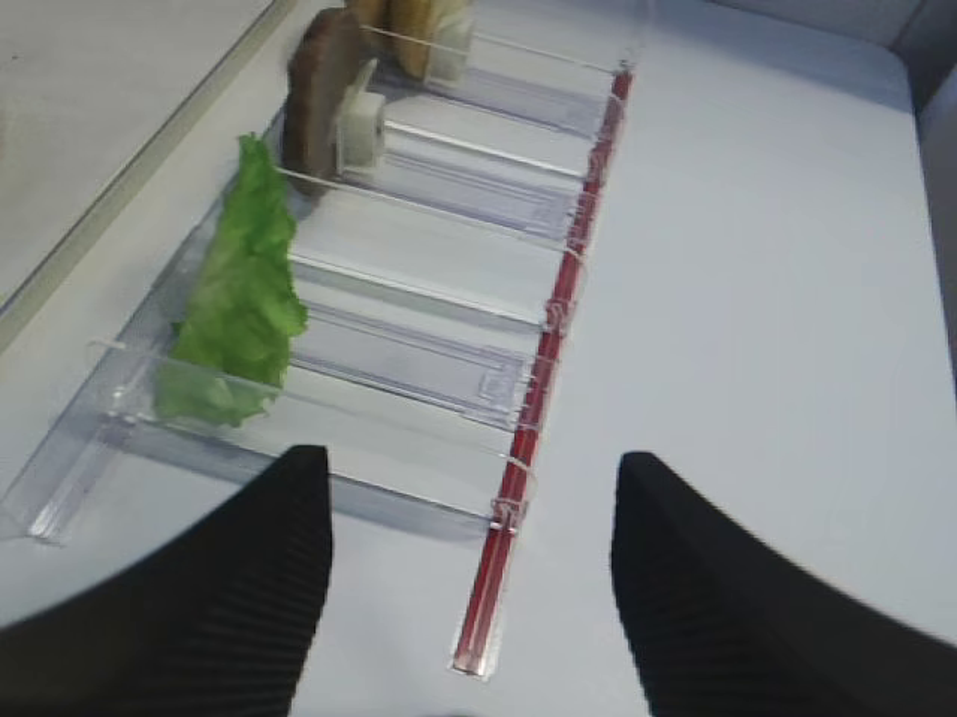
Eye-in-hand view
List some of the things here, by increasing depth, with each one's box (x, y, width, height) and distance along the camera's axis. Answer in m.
green lettuce leaf: [154, 134, 153, 292]; 0.268 m
brown burger patty: [283, 9, 91, 190]; 0.329 m

